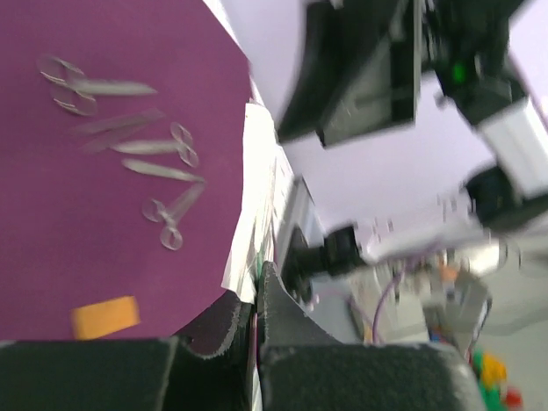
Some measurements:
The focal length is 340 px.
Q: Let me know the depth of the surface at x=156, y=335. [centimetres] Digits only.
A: 32
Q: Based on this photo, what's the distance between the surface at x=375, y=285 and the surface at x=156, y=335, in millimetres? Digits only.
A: 840
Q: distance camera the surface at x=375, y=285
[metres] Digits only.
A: 1.04
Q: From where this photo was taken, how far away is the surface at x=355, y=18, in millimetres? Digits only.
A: 249
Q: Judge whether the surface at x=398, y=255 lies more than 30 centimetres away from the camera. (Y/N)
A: Y
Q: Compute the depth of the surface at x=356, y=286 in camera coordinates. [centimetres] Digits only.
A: 107
